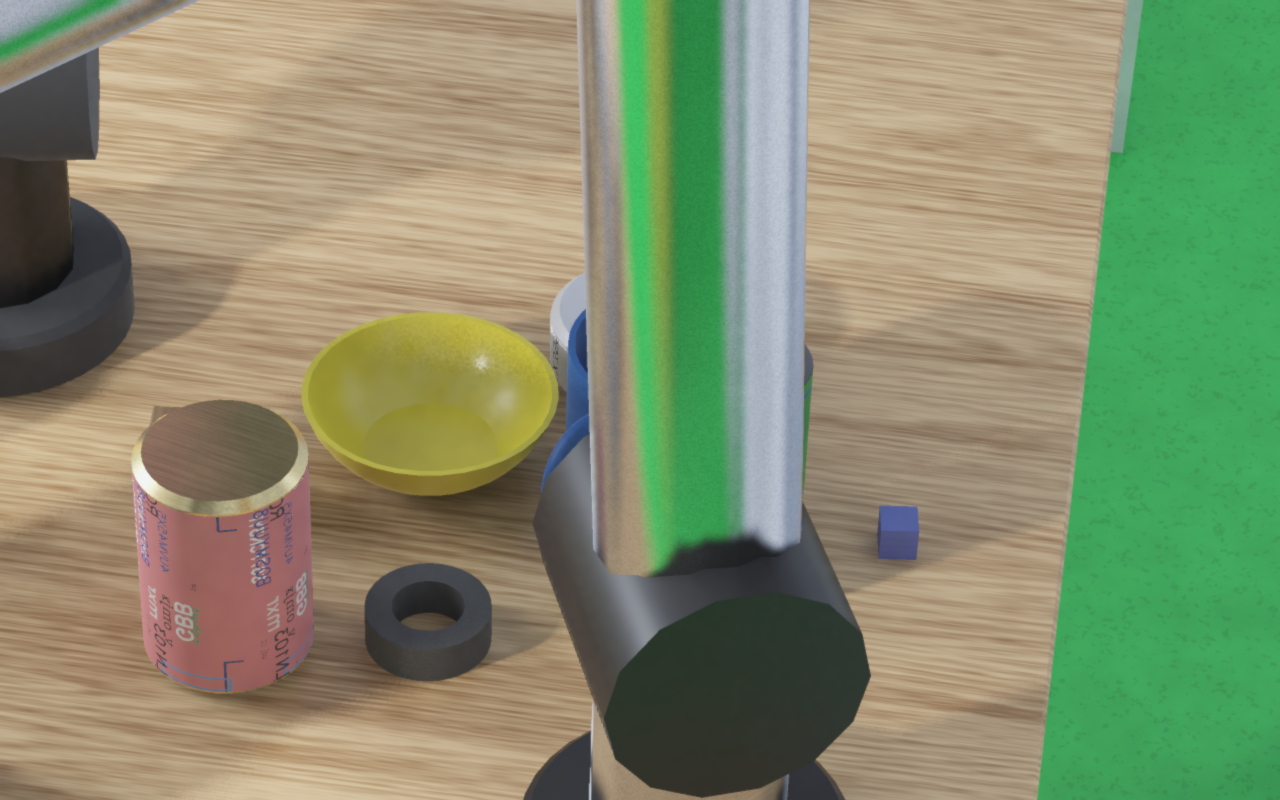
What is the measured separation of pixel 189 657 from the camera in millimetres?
1672

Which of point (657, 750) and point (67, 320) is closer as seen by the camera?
point (657, 750)

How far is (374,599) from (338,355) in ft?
0.511

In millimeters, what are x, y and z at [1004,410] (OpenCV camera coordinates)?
(172, 5, 1852)

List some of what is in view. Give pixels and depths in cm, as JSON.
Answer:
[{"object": "can", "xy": [224, 545], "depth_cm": 162.8}]

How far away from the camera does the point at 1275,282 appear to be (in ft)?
10.592

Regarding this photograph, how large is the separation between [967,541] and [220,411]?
1.155 ft

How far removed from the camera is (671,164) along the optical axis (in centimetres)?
132.8

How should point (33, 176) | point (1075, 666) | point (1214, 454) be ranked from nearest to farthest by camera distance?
point (33, 176), point (1075, 666), point (1214, 454)

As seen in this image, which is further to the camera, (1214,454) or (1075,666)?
(1214,454)

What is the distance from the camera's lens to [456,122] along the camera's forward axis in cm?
201.8

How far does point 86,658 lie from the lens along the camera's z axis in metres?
1.702

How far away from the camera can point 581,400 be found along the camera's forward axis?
173.4 cm

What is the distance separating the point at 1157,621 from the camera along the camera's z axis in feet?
9.534

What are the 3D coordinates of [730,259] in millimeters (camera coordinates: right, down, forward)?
(31, -49, 1355)

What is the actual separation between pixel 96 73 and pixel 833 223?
1.259 feet

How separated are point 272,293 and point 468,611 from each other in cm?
26.7

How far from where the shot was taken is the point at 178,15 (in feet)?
6.843
